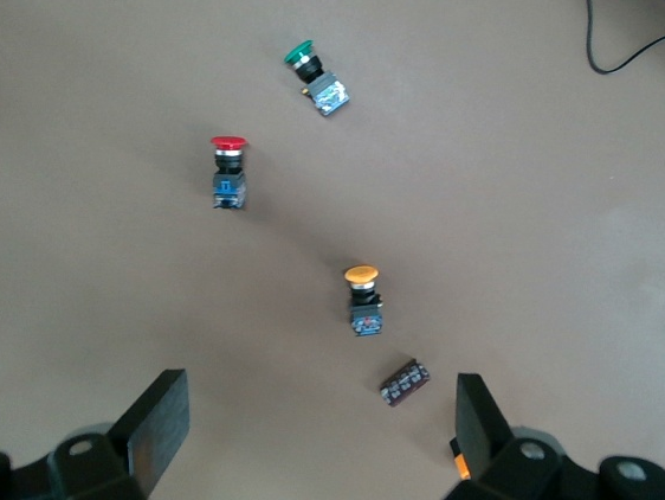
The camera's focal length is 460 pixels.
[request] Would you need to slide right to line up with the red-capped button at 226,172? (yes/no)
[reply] No
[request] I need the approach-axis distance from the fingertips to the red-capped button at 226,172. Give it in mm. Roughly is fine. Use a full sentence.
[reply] The red-capped button at 226,172 lies ahead of the gripper tips, along the gripper axis, by 357 mm.
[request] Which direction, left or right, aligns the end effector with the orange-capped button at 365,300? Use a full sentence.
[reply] To center on the orange-capped button at 365,300, the arm must translate right.
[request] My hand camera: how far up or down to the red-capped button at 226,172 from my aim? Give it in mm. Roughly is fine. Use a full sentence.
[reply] In the tool frame, the up-or-down offset from the tool line to the red-capped button at 226,172 is 69 mm up.
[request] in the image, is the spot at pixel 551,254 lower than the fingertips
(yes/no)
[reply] No.
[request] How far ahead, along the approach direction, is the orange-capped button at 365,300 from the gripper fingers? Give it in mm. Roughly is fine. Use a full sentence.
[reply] Looking down the gripper's axis, the fingertips are behind the orange-capped button at 365,300 by 382 mm.
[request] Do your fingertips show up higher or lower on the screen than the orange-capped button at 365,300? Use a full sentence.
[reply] The fingertips are lower in the camera image.
